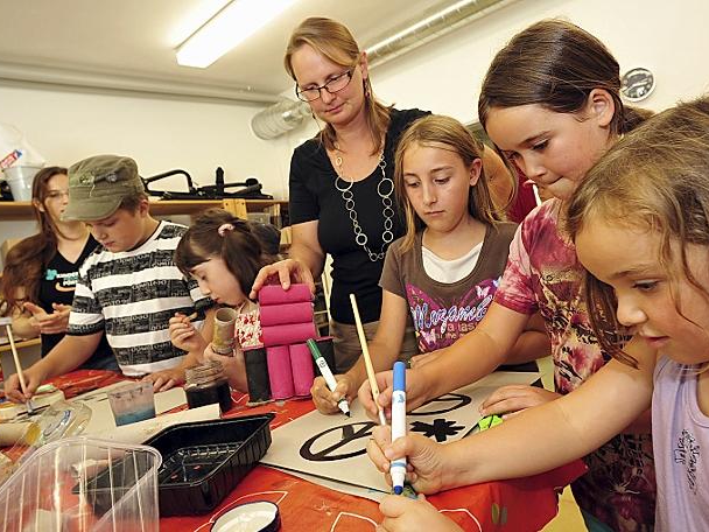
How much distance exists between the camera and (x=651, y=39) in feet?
8.96

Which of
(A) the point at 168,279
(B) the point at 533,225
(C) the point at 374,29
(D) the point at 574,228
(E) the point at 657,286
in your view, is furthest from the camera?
(C) the point at 374,29

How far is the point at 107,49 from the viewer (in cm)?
403

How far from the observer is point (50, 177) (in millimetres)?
2936

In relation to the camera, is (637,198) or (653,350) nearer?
(637,198)

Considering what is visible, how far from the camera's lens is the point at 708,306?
531 millimetres

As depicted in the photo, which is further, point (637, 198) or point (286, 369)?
point (286, 369)

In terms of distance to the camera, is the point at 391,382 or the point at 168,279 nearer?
the point at 391,382

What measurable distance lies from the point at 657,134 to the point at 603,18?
2976 millimetres

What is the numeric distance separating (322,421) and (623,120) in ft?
2.71

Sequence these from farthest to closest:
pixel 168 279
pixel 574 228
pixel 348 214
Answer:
pixel 168 279, pixel 348 214, pixel 574 228

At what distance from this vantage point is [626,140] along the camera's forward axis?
629mm

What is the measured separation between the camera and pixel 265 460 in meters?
0.85

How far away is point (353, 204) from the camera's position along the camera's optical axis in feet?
5.34

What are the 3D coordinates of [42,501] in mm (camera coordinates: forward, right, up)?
(679, -386, -295)

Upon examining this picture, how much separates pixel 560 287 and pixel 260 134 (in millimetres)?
4996

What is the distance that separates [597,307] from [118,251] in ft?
6.06

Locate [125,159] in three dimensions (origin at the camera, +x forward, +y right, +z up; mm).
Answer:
(2076, -884, 418)

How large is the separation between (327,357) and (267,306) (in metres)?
0.18

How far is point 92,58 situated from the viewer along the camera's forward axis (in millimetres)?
4171

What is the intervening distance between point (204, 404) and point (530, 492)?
2.48ft

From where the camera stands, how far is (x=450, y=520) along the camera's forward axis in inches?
22.6

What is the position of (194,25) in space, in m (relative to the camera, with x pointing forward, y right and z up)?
(3.76, -1.14, 1.74)
